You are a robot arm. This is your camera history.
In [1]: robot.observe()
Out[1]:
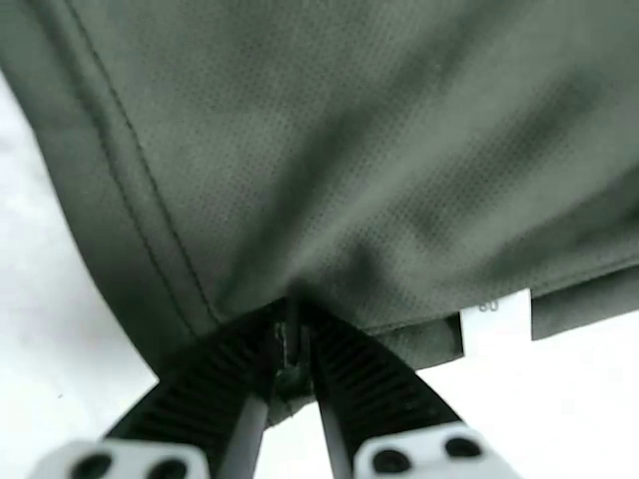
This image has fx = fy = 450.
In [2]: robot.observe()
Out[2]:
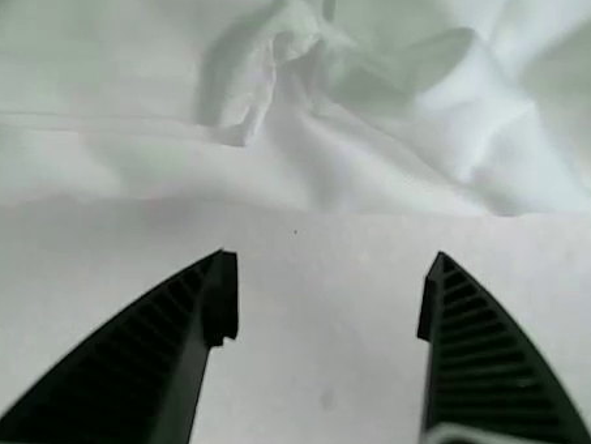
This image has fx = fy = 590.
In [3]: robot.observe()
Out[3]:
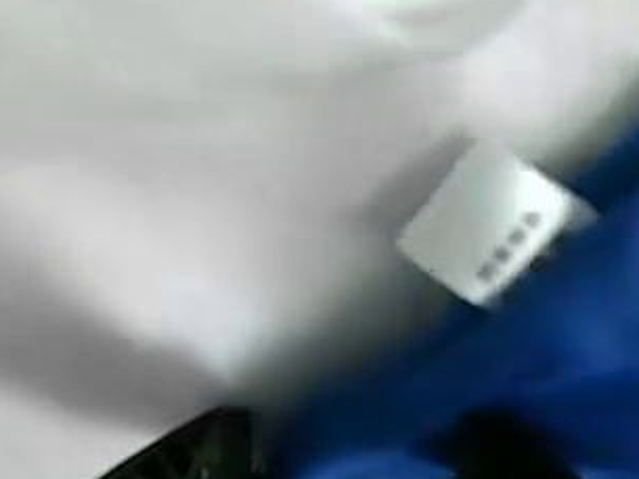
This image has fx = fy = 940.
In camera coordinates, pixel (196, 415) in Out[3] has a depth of 14.2 cm.
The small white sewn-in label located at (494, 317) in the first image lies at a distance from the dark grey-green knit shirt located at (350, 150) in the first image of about 6.3 cm.
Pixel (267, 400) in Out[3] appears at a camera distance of 14.2 cm.
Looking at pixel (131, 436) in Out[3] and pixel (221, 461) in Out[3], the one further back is pixel (131, 436) in Out[3].
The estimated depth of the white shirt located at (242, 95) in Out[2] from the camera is 16.2 cm.
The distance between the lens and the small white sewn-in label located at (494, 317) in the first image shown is 12.6 cm.
